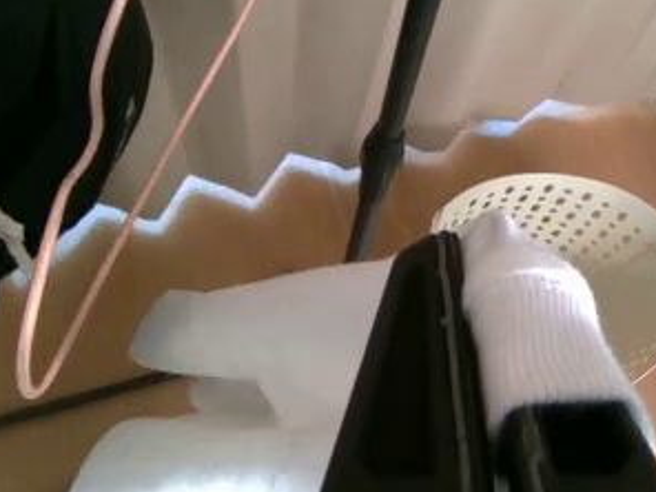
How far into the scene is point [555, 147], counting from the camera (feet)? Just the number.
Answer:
5.2
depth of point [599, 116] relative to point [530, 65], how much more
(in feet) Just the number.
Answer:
0.9
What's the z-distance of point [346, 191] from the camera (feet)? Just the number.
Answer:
4.9
